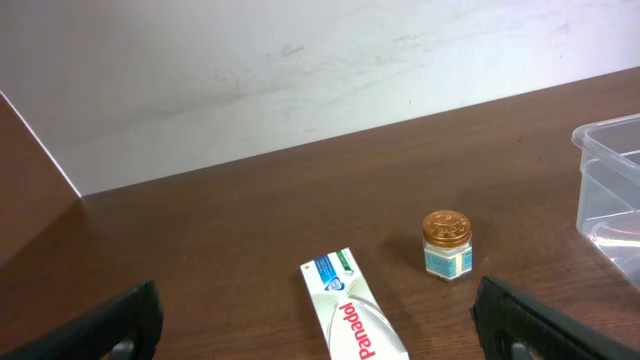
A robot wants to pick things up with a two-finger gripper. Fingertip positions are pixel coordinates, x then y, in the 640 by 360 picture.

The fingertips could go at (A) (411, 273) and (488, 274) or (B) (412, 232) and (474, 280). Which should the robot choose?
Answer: B

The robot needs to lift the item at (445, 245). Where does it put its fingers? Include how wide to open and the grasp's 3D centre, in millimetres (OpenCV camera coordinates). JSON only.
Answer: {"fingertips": [[412, 249], [484, 249]], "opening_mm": 61, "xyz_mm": [114, 62, 292]}

